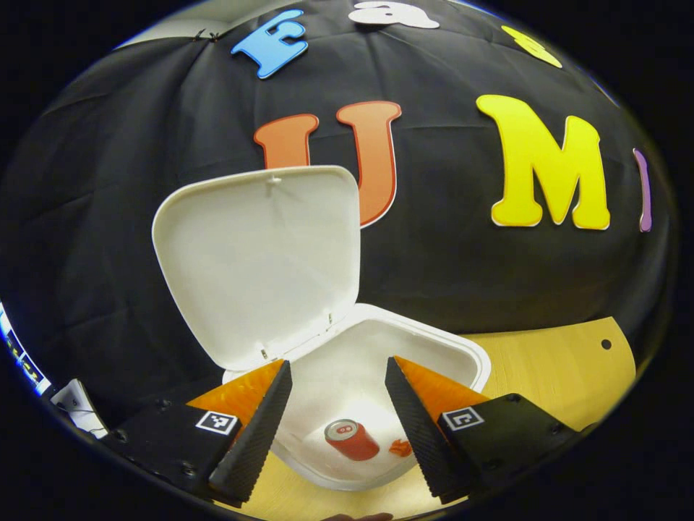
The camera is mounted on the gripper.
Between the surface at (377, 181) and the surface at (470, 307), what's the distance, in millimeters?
Around 368 millimeters.
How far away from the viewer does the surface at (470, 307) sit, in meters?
Looks like 0.463 meters.
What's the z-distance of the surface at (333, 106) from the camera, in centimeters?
About 36.3 centimeters from the camera.
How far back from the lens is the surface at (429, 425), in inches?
It's roughly 2.4 inches from the lens.
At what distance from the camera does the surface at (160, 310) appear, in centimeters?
The surface at (160, 310) sits about 48.5 centimeters away.
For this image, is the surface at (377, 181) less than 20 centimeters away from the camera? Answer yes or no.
No
